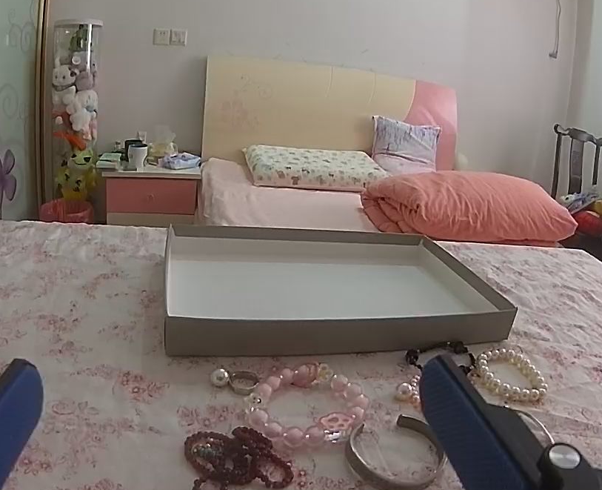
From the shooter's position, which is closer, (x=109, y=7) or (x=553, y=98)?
(x=109, y=7)

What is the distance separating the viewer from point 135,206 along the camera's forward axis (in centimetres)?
204.7

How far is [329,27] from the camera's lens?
91.49 inches

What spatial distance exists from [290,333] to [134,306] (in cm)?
15.1

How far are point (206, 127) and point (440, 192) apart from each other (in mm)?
1326

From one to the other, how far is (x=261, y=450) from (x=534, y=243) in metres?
1.517

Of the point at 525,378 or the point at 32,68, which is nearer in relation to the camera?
the point at 525,378

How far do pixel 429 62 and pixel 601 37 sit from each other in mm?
1472

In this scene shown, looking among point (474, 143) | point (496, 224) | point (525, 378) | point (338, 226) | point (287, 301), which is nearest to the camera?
point (525, 378)

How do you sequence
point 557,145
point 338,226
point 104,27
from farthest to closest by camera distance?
1. point 557,145
2. point 104,27
3. point 338,226

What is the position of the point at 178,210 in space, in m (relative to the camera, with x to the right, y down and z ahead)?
(-0.577, -0.162, 2.101)

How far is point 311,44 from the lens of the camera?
233.6 cm

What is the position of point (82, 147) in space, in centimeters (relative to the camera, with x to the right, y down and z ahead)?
(-107.4, -48.6, 203.8)

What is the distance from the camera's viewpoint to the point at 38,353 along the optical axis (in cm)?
29.9

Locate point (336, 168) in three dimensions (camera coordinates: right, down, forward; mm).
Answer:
(170, -354, 2108)

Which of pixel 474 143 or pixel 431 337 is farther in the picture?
pixel 474 143

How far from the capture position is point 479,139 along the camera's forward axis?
9.207 feet

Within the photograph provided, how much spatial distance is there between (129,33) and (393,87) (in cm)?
148.2

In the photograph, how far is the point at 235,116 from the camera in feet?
7.530

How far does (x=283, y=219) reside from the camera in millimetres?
1648

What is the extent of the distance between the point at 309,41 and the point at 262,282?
85.97 inches

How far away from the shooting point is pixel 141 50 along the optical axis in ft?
6.951

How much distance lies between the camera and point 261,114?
232.9 cm
